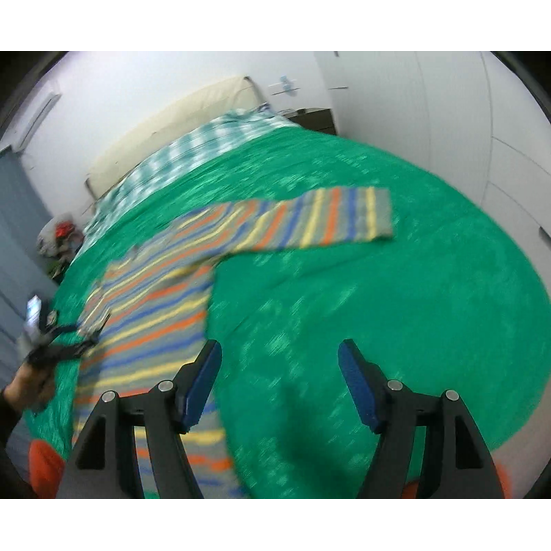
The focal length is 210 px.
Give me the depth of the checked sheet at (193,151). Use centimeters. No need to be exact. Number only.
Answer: 110
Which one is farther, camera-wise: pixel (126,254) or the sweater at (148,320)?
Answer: pixel (126,254)
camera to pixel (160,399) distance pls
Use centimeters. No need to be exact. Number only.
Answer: 6
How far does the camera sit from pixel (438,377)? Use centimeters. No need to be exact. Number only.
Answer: 12
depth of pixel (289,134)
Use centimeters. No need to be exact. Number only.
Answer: 67
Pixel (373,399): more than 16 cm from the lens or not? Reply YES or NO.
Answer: NO
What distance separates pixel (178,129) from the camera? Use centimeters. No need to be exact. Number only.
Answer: 115
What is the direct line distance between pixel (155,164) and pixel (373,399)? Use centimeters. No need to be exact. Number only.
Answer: 166
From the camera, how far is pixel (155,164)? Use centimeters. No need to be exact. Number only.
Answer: 113
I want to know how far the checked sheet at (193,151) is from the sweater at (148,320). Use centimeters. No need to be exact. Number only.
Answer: 130
